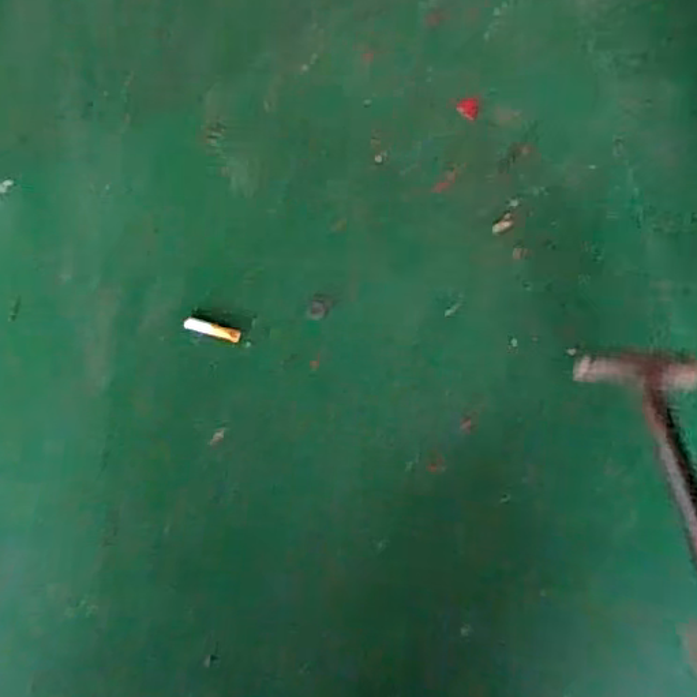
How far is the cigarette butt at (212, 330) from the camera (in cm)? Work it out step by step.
Edge pixels: (183, 322), (242, 339)
True size ≈ 5.2 cm
Size in the image = √((242 - 183)² + (339 - 322)²) = 61 px
Focal length ≈ 770 px
Distance = focal length · true size / size in the image = 770 · 5.2 / 61 = 65.6 cm
